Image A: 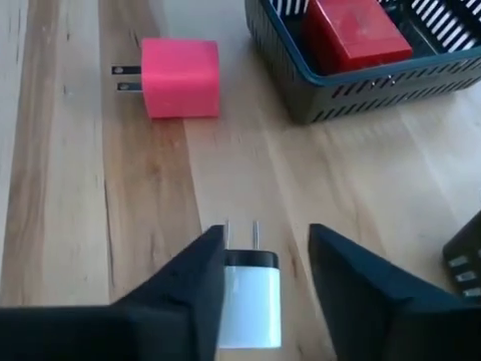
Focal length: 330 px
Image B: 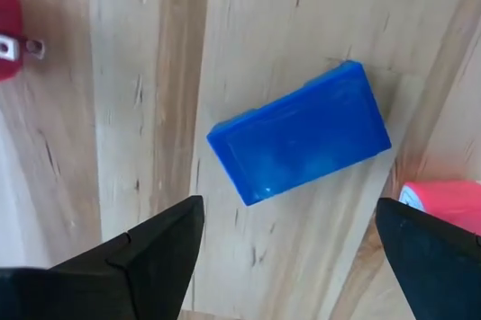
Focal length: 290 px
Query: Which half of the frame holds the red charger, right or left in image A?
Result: right
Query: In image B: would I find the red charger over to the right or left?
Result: left
